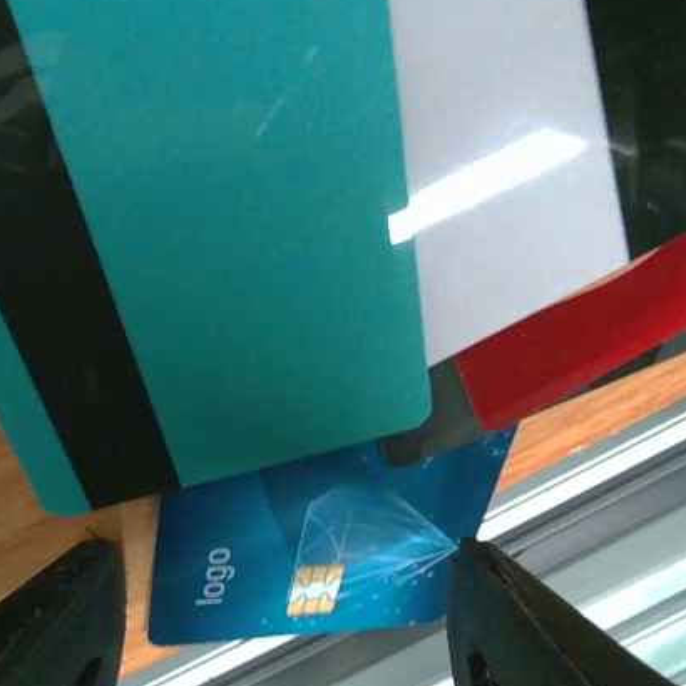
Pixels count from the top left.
What's the sideways correction so the jaws line up with the blue card located at (337, 541)? Report lengths in inches.
Right: 0.3 inches.
How far forward must the end effector still travel before its fingertips draw level with the blue card located at (337, 541)? Report lengths in inches.
0.3 inches.
